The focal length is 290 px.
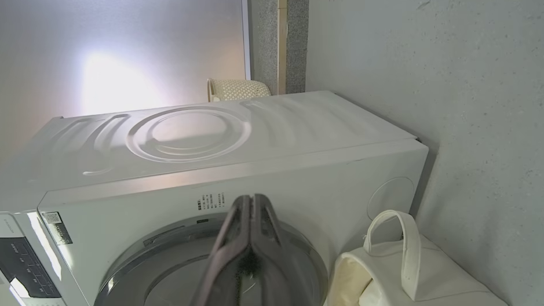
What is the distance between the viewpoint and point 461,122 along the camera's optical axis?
52.9 cm

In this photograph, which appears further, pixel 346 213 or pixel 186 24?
pixel 186 24

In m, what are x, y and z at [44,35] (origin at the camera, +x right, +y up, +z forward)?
(-0.879, 0.459, 1.026)

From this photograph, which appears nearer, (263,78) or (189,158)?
(189,158)

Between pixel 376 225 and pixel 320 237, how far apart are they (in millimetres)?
121

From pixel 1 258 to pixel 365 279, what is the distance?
0.72 meters

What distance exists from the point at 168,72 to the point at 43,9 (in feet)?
1.64

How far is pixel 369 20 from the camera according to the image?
29.64 inches

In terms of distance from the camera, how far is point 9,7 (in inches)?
37.46

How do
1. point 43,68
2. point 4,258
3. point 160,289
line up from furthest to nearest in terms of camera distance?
point 43,68
point 160,289
point 4,258

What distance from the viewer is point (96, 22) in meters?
1.08

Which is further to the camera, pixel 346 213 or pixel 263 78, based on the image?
pixel 263 78

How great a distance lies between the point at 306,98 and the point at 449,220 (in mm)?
476

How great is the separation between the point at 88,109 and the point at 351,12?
43.45 inches

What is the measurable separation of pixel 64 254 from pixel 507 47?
0.78 m

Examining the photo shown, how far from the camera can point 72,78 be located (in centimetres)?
111.5

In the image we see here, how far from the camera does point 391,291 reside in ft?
1.48

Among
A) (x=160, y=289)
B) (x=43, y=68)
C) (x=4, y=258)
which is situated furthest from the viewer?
(x=43, y=68)

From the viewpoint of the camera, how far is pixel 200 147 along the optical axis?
54.7 cm

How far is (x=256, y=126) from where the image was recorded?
0.65 metres

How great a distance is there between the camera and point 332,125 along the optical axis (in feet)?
2.19

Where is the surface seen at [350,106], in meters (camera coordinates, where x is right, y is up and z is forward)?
(0.212, 0.127, 0.801)

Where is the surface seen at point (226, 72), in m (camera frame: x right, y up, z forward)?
(-0.217, 0.378, 1.338)
